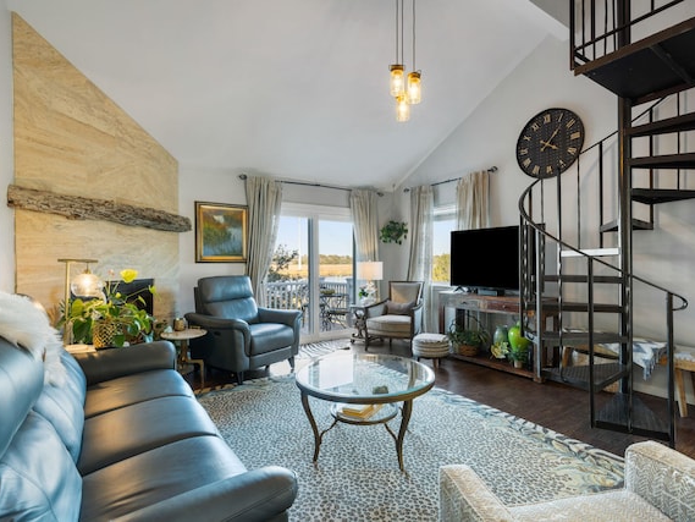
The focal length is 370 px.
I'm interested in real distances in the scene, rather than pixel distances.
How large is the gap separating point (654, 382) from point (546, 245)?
5.14 ft

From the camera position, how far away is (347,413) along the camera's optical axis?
2.29m

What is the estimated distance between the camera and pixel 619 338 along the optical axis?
2505mm

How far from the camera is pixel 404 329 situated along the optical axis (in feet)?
15.2

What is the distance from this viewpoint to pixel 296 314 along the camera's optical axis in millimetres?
4150

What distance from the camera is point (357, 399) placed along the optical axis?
199cm

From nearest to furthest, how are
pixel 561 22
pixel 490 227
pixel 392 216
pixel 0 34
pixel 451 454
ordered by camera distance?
pixel 451 454 < pixel 0 34 < pixel 561 22 < pixel 490 227 < pixel 392 216

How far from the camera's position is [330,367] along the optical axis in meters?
2.69

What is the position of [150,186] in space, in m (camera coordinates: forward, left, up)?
(4.05, 2.13, 0.81)

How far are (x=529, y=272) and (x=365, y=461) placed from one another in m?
1.97

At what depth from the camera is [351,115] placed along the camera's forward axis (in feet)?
14.4

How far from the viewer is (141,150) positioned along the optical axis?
3913 mm

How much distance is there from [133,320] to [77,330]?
0.34 metres

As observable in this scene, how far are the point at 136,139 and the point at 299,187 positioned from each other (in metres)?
2.07

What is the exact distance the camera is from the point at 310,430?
8.36 feet

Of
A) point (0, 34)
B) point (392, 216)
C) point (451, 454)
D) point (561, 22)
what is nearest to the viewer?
point (451, 454)

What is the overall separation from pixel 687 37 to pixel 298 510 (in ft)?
10.9

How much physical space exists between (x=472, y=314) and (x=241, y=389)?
2954 millimetres

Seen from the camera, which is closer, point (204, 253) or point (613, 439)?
point (613, 439)

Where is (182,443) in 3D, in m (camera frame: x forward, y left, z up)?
(1.51, 0.67, -0.74)

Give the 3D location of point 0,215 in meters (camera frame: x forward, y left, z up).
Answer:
(2.65, 2.42, 0.32)

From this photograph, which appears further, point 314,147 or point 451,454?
point 314,147

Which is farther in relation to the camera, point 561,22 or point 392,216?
point 392,216
